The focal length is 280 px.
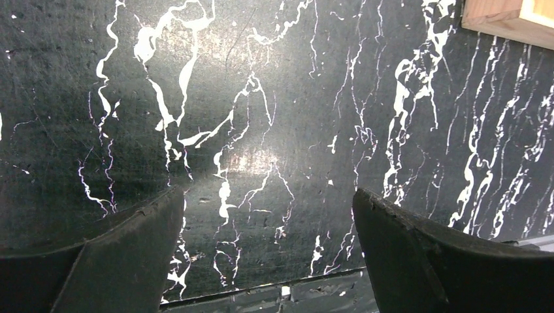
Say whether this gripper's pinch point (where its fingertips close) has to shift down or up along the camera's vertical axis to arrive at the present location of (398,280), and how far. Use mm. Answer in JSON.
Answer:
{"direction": "down", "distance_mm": 24}

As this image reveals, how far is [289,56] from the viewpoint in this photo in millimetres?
208

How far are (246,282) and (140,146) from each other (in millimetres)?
144

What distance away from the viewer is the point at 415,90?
0.272 m

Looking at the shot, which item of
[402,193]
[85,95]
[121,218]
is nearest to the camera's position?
[121,218]

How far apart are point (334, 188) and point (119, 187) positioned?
0.174m

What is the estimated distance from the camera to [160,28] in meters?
0.169

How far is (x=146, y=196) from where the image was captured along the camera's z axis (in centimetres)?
19.0

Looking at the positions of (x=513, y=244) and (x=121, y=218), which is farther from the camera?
(x=513, y=244)

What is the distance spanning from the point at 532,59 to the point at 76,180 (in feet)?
1.616

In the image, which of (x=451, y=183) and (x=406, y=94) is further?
(x=451, y=183)

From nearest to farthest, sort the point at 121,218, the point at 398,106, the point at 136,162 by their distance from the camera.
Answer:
the point at 121,218
the point at 136,162
the point at 398,106

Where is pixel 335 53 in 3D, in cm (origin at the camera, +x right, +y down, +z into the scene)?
(5.1, -8.5, 22.4)

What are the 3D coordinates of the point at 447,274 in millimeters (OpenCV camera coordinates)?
(44, 29, 69)

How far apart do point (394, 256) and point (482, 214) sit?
37.9 centimetres

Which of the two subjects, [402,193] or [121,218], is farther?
[402,193]

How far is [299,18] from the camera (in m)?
0.205

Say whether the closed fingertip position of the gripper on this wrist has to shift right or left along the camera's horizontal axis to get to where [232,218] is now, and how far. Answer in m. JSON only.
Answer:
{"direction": "left", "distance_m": 0.028}

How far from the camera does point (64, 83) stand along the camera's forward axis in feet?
0.511

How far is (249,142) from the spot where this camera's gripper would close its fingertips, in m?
0.071

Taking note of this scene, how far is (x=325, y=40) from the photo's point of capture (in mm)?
218

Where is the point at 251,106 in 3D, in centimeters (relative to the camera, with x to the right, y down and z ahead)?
(-1.5, -3.8, 20.6)

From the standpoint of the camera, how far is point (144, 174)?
0.186 m

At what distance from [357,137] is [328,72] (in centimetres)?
6.6

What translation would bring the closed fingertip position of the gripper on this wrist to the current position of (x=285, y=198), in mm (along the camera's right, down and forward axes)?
(14, 16, 89)

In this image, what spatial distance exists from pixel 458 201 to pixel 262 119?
291 millimetres

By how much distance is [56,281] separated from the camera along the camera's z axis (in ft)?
0.200
